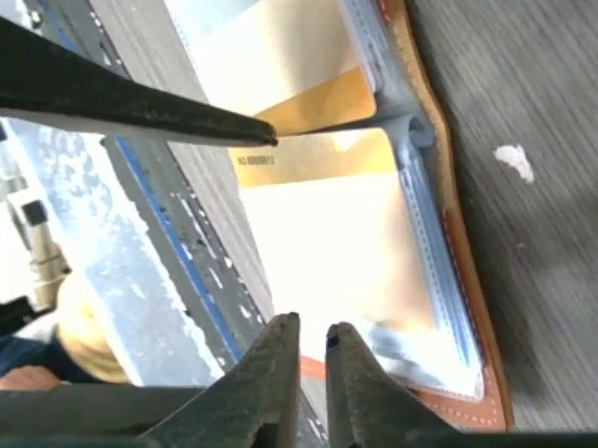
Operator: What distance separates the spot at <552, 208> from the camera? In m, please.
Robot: I'd say 0.128 metres.
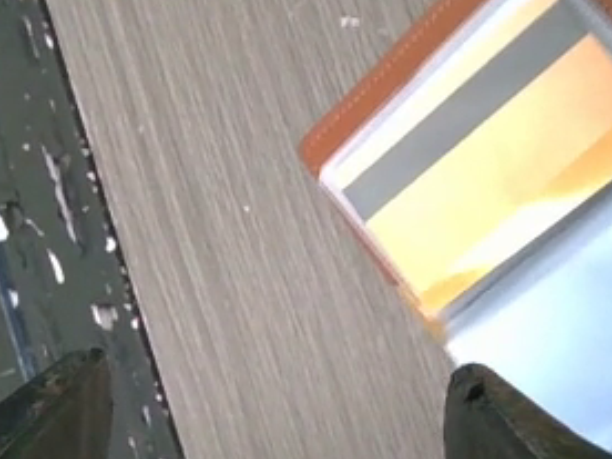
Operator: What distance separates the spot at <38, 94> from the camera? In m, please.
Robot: I'd say 0.374 metres.
